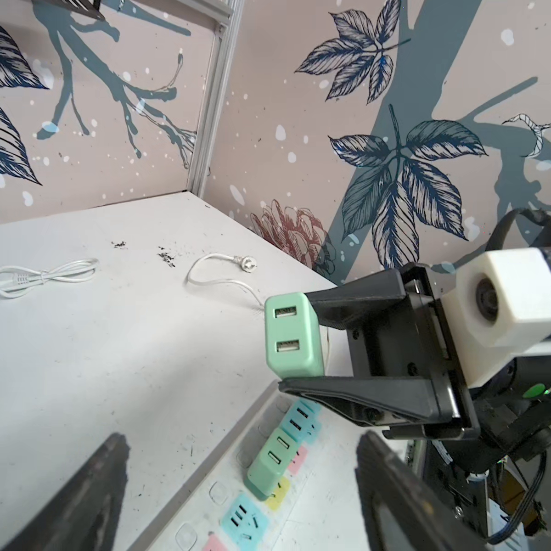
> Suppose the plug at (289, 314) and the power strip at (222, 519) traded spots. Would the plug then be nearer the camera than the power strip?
No.
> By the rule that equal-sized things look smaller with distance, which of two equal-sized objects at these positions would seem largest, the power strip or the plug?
The plug.
